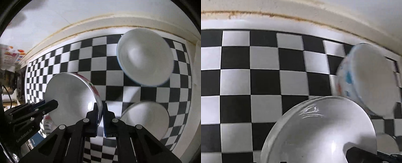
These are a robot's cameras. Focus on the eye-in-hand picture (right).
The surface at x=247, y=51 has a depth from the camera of 26 centimeters.
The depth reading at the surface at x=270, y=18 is 30 centimeters.
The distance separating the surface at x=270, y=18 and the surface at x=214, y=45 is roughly 12 centimeters.
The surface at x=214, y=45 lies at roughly 24 centimeters from the camera.
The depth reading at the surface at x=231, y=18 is 27 centimeters.
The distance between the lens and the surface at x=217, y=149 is 19 centimeters.
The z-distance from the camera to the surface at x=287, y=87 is 26 centimeters.
